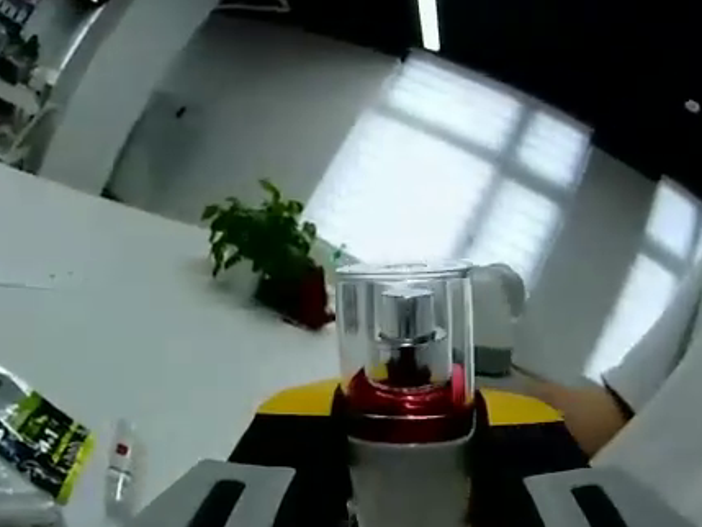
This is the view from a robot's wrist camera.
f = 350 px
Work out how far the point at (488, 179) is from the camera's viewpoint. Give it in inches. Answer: Close to 94 in.
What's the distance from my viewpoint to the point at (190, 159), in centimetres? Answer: Estimated at 293 cm.
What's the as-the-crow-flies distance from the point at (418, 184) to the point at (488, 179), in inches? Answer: I get 21 in.
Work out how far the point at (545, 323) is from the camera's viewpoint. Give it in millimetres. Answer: Looks like 2185 mm.
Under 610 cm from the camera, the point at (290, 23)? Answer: yes
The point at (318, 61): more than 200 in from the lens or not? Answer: no
